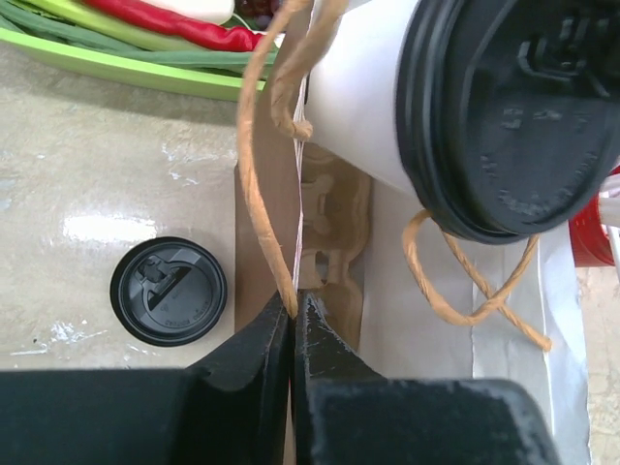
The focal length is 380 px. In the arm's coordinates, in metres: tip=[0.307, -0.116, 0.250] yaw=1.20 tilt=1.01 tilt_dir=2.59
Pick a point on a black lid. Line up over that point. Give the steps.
Black lid: pixel (169, 283)
Going straight down, the gripper lands at: (241, 292)
Error right in the picture ≈ -0.064 m
Error up in the picture ≈ 0.008 m
Picture right, in the arm's axes = (cos(yaw), sin(yaw)) = (cos(1.20), sin(1.20)) = (0.362, 0.932)
Picture up, in the arm's axes = (-sin(yaw), cos(yaw)) = (-0.932, 0.362)
Move = error right * picture right + error up * picture up = -0.064 * (0.362, 0.932) + 0.008 * (-0.932, 0.362) = (-0.031, -0.057) m
Target = tip + move = (0.307, -0.116) + (-0.031, -0.057) = (0.276, -0.173) m
Length of the move = sqrt((-0.031)^2 + (-0.057)^2) = 0.065 m
Lined up to begin with (within 0.02 m)? 0.065 >= 0.02, so no
